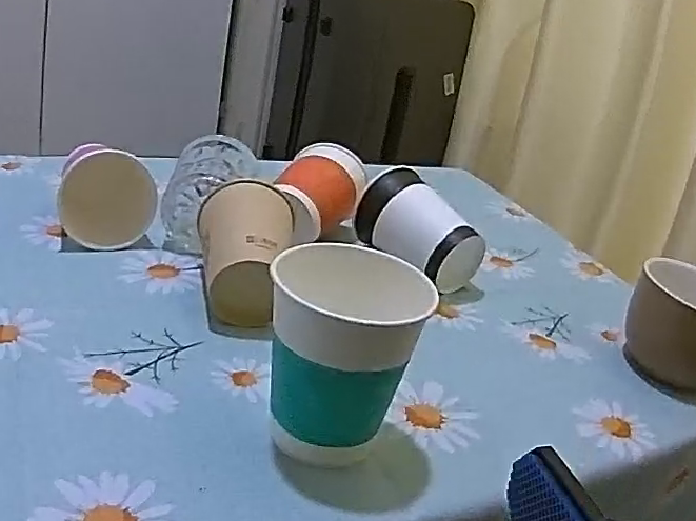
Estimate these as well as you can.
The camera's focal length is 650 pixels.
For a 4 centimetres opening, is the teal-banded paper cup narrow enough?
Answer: no
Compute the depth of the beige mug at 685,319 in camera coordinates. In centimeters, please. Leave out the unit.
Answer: 37.2
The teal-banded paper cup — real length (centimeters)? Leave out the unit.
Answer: 10.6
